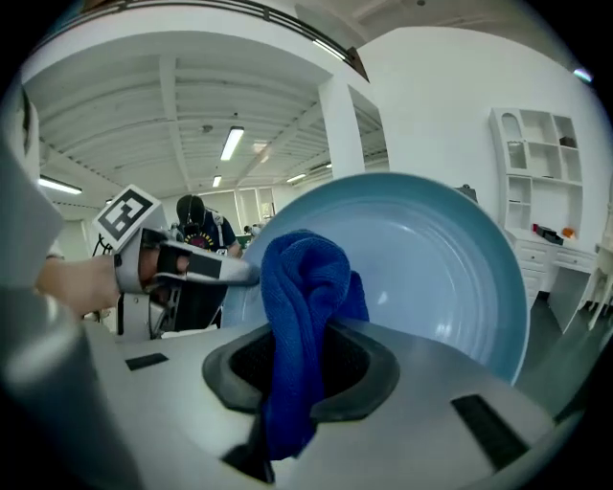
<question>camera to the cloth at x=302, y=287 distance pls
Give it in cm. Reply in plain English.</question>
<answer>Seen from the camera, the cloth at x=302, y=287 lies at a depth of 9cm.</answer>
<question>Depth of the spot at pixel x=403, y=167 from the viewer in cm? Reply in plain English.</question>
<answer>From the viewpoint of this photo, the spot at pixel x=403, y=167 is 151cm away.</answer>
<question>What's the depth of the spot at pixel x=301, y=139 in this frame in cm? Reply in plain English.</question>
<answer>The range from the camera to the spot at pixel x=301, y=139 is 280cm.</answer>
